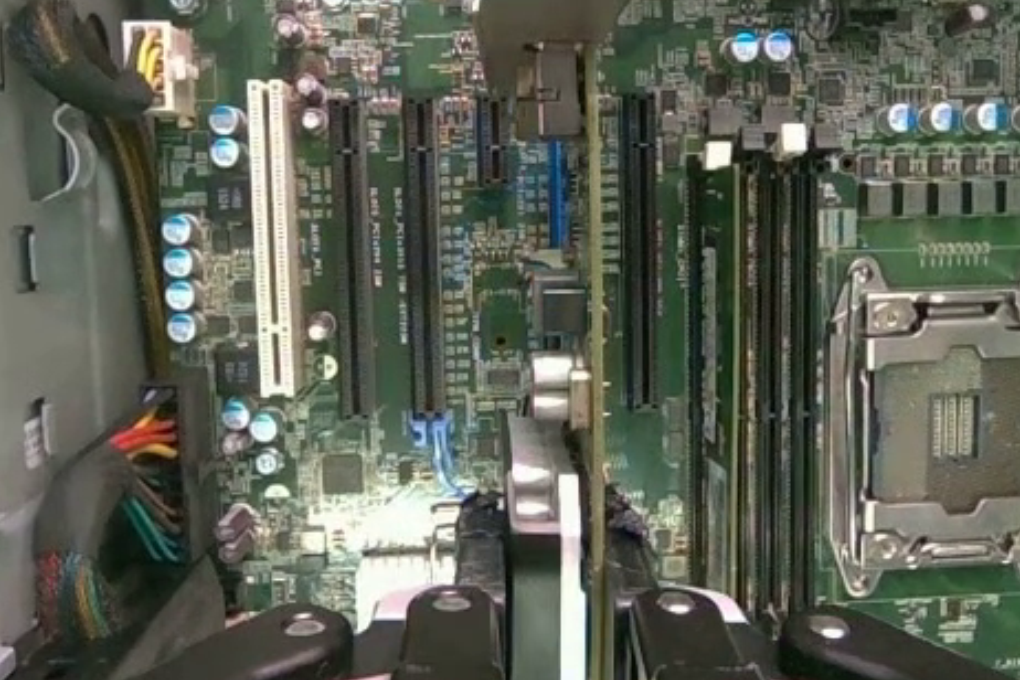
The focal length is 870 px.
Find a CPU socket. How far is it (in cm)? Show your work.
Position in the image: (952, 402)
Edge pixels: (947, 290), (954, 566)
Size in pixels = sqrt((954 - 947)**2 + (566 - 290)**2) = 276 px
Physical size ~ 8.4 cm
Distance from the camera = focal length * physical size / size in pixels = 870 * 8.4 / 276 = 26.5 cm
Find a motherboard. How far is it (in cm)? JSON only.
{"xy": [908, 171], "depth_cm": 25.2}
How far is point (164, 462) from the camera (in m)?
0.225
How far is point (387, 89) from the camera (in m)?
0.246
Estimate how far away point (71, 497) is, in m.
0.187
